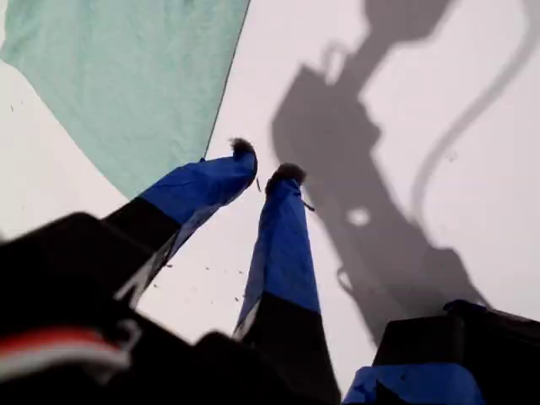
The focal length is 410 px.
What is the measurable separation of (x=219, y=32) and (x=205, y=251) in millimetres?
169

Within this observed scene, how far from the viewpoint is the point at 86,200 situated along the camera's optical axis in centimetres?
39.9

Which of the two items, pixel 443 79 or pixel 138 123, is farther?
pixel 138 123

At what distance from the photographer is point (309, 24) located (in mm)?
245

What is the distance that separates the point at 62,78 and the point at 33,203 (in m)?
0.156

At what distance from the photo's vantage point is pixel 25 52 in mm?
367

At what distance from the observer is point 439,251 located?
0.798 ft

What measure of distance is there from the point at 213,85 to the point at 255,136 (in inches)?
1.77

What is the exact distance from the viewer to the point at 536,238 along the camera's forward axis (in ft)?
0.712

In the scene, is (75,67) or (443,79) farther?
(75,67)

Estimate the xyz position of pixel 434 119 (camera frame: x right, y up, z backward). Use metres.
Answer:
(0.091, 0.045, -0.225)

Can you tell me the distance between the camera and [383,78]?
233mm

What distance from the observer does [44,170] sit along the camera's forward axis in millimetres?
411

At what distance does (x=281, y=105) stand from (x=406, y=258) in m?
0.124

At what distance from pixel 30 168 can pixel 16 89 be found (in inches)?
3.05

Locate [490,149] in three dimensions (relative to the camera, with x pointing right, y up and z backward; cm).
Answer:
(11.6, 2.8, -21.7)

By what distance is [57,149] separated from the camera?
1.278ft

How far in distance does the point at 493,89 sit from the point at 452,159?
0.129 ft

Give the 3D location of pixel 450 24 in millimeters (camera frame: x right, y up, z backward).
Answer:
(92, 91, -211)

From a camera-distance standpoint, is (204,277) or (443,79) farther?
(204,277)

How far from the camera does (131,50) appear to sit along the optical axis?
310mm
